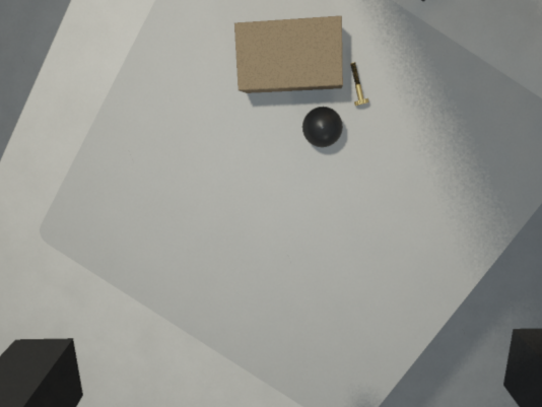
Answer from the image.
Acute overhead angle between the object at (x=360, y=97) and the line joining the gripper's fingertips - 76°
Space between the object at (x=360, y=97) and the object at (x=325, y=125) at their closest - 2cm
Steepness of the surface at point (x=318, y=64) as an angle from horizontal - 0°
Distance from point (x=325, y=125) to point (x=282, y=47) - 8cm
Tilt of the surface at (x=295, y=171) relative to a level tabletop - 0°
